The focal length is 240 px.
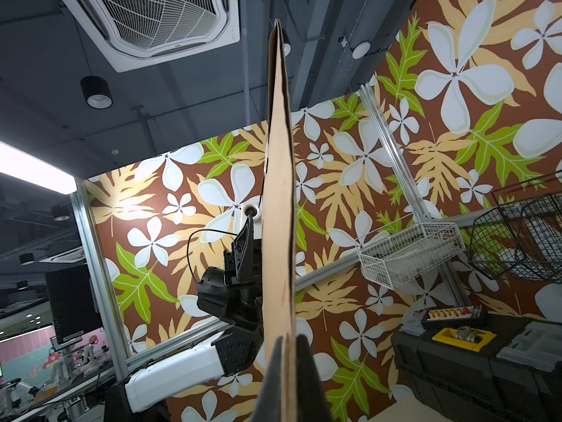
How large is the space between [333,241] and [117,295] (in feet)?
2.19

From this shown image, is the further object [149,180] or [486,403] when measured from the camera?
[149,180]

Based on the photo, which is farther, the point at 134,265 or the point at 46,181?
the point at 134,265

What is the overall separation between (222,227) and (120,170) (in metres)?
0.36

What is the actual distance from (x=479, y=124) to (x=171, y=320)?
0.95 meters

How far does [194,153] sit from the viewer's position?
81.1 centimetres

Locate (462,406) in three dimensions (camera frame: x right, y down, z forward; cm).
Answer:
(39.8, 40.0, 52.2)

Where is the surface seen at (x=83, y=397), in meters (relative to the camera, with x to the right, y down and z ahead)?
(-0.590, 0.522, 0.752)

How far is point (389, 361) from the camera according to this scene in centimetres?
77.9

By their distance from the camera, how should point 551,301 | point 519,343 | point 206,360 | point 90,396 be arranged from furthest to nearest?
point 90,396, point 551,301, point 519,343, point 206,360

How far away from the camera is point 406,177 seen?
863 mm

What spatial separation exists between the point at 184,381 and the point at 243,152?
24.26 inches

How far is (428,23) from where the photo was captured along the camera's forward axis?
60.4 centimetres

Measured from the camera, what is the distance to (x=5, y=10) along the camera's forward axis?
1798mm

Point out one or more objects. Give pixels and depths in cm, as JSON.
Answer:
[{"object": "paper", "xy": [279, 219], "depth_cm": 11.0}]

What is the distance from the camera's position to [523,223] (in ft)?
1.82

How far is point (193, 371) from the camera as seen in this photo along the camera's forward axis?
1.353ft

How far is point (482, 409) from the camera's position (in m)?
0.46
